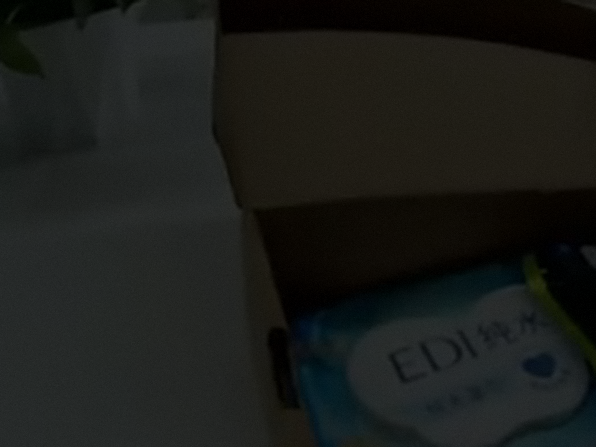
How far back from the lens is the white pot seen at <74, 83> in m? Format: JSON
{"result_m": 0.397}

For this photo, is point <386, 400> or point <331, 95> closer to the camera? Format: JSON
{"result": "point <386, 400>"}

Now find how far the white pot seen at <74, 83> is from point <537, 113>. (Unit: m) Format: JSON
{"result_m": 0.375}

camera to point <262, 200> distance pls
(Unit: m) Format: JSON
{"result_m": 0.191}

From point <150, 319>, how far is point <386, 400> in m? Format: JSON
{"result_m": 0.145}

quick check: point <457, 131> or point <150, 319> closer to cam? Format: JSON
{"result": "point <457, 131>"}

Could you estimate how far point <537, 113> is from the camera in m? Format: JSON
{"result_m": 0.246}

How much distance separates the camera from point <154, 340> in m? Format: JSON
{"result_m": 0.249}

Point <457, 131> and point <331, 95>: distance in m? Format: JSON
{"result_m": 0.064}

